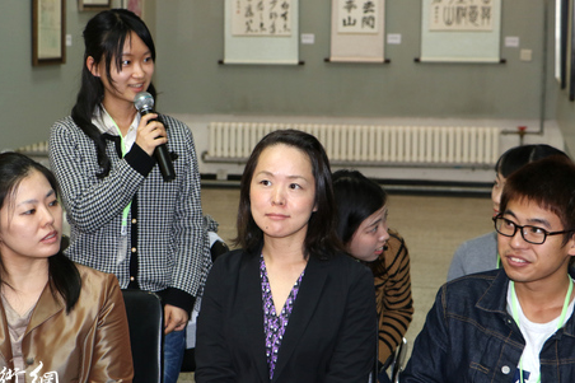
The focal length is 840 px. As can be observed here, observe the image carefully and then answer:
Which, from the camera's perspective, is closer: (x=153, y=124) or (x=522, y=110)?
(x=153, y=124)

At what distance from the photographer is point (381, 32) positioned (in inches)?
325

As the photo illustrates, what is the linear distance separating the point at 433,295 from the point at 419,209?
2.69m

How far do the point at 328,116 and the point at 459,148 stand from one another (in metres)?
1.34

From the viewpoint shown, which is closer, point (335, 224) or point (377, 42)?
point (335, 224)

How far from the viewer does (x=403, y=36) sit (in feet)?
27.1

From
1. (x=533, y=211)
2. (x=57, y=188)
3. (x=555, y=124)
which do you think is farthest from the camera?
(x=555, y=124)

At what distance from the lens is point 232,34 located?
27.7ft

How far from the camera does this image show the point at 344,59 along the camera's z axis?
8313mm

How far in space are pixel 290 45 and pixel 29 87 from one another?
11.1 feet

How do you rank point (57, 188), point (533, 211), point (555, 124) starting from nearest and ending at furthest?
point (533, 211) → point (57, 188) → point (555, 124)

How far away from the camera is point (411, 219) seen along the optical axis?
23.6 feet

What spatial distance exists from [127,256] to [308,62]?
20.8ft

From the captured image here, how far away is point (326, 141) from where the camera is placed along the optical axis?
8.45m

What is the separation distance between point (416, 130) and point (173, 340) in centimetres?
630

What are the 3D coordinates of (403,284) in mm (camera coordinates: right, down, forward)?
(373, 297, 2699)

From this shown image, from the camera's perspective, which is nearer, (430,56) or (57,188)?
(57,188)

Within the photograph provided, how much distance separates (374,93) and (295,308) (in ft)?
21.8

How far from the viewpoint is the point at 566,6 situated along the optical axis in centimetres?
630

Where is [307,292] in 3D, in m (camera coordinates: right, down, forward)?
(0.05, 0.23, 1.95)

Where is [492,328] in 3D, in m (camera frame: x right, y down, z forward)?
(0.45, 0.30, 1.83)

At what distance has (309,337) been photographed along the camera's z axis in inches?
75.4

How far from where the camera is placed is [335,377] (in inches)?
75.6
